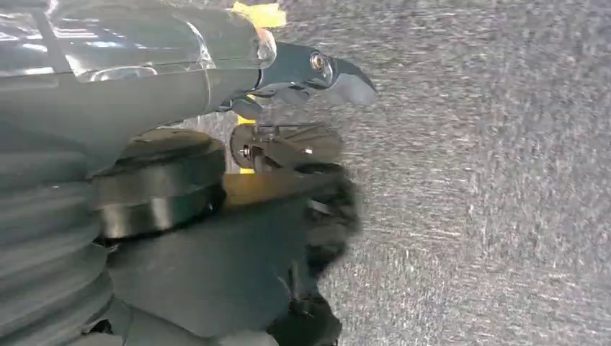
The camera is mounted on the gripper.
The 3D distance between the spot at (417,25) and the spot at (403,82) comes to 9.5 cm.
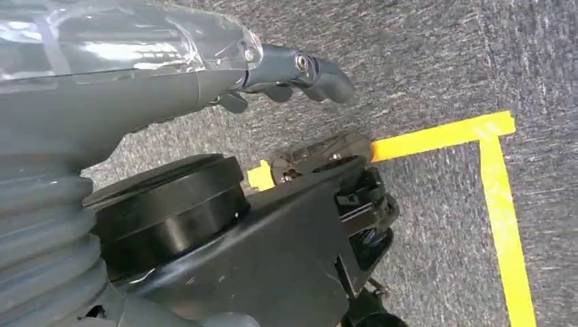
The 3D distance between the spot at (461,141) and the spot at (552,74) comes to 18.2 cm.
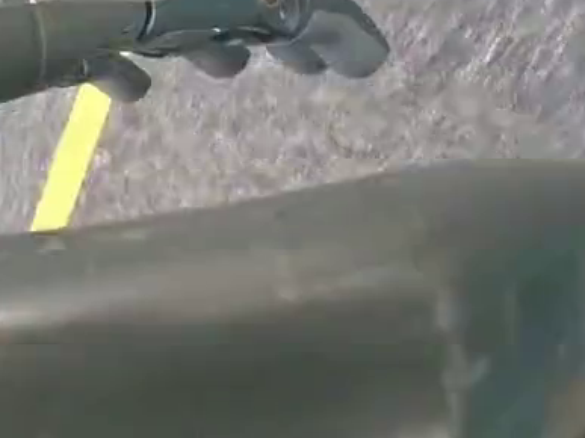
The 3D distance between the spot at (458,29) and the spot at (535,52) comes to 7.0 cm.
